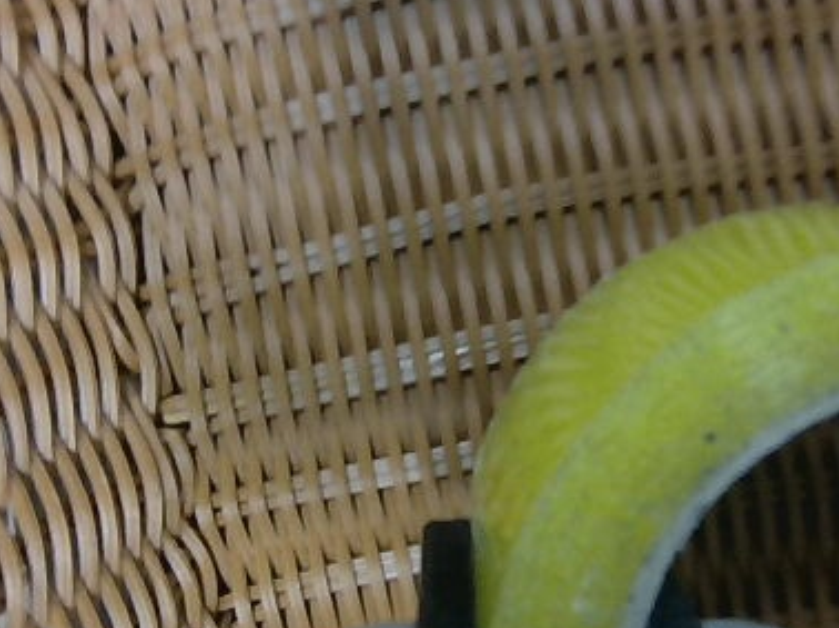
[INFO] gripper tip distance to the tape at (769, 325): 0.065 m.
